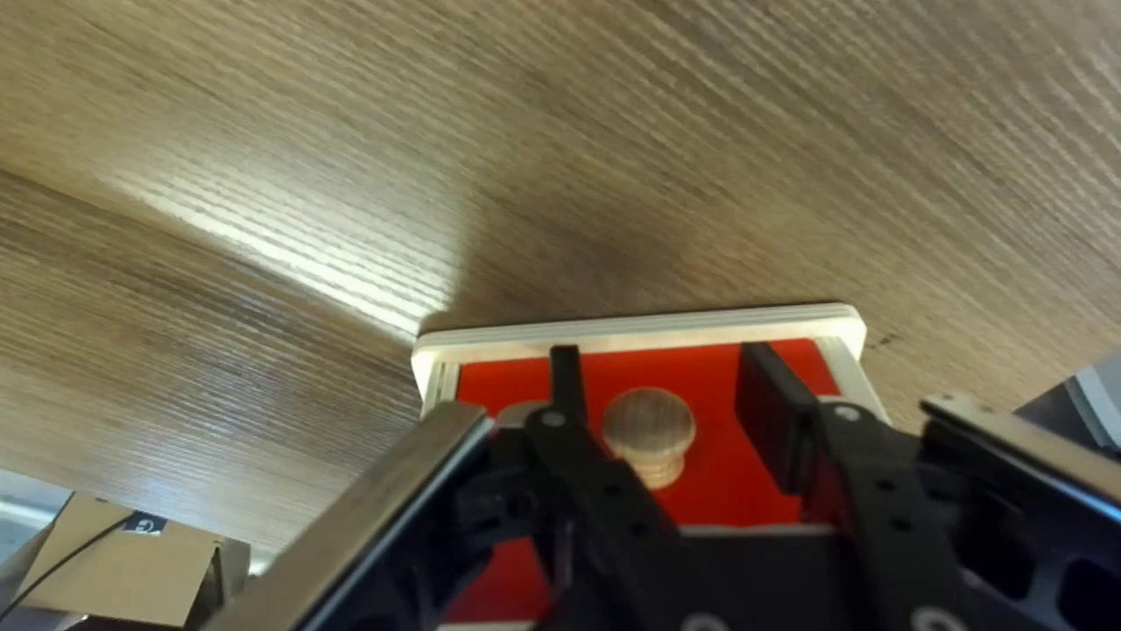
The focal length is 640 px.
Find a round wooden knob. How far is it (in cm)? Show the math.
Location: (648, 419)
Opposite edges: (619, 396), (683, 462)
Span in the image = √((683 - 619)² + (462 - 396)²) = 92 px
Physical span ≈ 2.7 cm
Depth = focal length · physical span / span in the image = 640 · 2.7 / 92 = 18.8 cm
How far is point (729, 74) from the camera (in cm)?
16.6
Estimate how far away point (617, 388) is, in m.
0.198
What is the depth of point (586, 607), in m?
0.082
